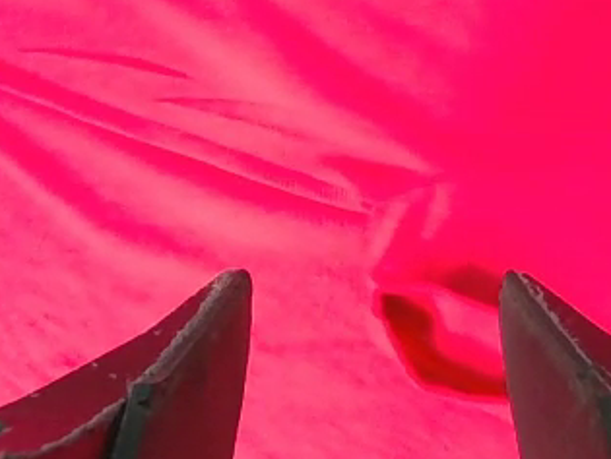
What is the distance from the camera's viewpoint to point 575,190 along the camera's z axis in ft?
0.70

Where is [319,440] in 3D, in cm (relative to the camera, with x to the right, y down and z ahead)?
(0.5, 7.6, 28.1)

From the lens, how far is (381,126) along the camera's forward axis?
0.24 m

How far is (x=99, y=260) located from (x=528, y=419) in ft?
0.79

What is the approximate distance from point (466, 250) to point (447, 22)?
0.233 feet

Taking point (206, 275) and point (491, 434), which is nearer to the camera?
point (491, 434)

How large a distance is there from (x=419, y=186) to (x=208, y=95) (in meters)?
0.09

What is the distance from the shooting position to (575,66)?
0.21 m

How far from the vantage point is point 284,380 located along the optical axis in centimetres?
28.6

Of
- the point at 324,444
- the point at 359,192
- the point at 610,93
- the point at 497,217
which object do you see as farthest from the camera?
the point at 324,444

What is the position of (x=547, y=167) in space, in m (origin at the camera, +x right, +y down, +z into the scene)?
(0.071, -0.018, 0.217)

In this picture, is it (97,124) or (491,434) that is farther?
(97,124)

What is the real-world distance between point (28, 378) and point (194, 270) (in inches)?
4.75

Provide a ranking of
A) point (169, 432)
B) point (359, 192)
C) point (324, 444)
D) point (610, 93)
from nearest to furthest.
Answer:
point (169, 432) < point (610, 93) < point (359, 192) < point (324, 444)

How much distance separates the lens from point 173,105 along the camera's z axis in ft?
0.96

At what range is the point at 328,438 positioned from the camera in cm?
27.8

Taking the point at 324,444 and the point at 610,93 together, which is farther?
the point at 324,444

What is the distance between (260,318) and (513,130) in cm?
12.0

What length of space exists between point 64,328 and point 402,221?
17.8cm

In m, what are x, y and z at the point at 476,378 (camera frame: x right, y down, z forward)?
(0.053, 0.047, 0.236)

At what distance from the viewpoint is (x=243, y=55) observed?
27.2cm

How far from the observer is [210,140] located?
0.29m

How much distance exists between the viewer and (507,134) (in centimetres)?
22.2
